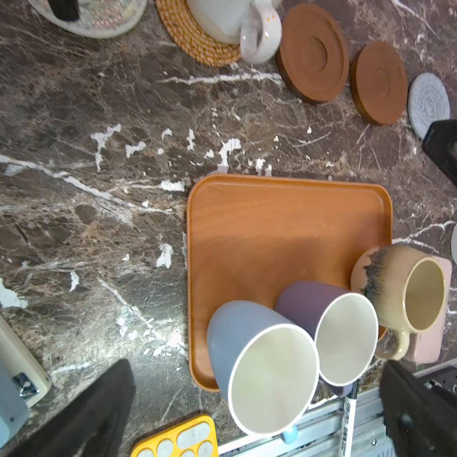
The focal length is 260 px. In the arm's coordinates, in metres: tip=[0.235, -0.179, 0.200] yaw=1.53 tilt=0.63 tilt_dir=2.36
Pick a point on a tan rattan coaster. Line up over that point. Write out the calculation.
Tan rattan coaster: at (209, 51)
Going straight down, the gripper lands at: (169, 277)
Error right in the image ≈ 0.039 m
Error up in the image ≈ 0.223 m
Image right, in the arm's axes = (cos(yaw), sin(yaw)) = (cos(1.53), sin(1.53)) = (0.041, 0.999)
Image up, in the arm's axes = (-sin(yaw), cos(yaw)) = (-0.999, 0.041)
Move = error right × image right + error up × image up = 0.039 × (0.041, 0.999) + 0.223 × (-0.999, 0.041) = (-0.221, 0.048) m
Goal = tip + move = (0.235, -0.179) + (-0.221, 0.048) = (0.014, -0.131) m
Length of the move = √((-0.221)² + 0.048²) = 0.226 m
Lined up to begin with (within 0.02 m)? 0.226 ≥ 0.02, so no
